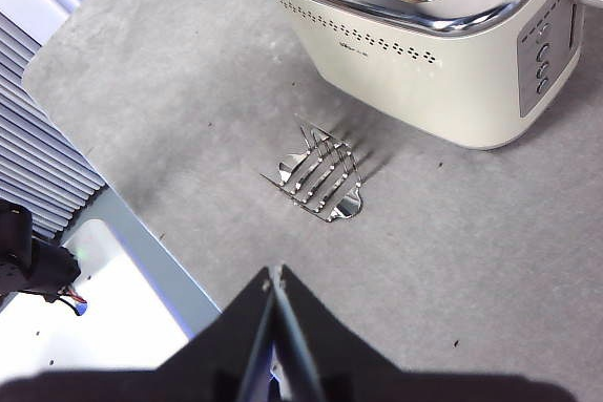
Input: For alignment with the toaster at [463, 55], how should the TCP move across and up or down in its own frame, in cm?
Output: right by 12.5 cm; up by 4.0 cm
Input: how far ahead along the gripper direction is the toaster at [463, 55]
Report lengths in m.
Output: approximately 0.224 m
